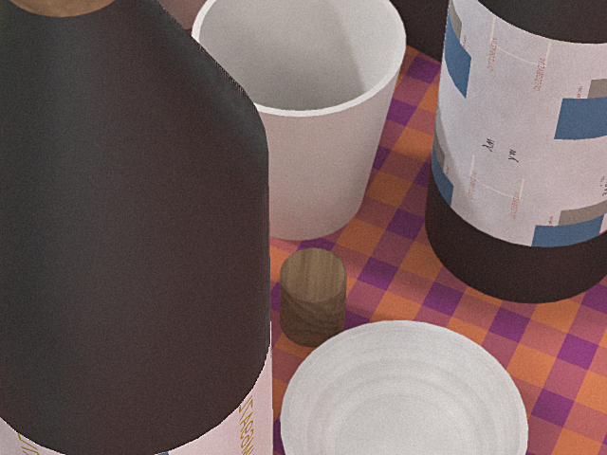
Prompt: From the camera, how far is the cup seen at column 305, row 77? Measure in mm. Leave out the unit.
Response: 664

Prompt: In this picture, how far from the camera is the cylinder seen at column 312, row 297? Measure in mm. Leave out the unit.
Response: 594

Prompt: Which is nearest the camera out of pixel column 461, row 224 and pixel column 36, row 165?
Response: pixel column 36, row 165

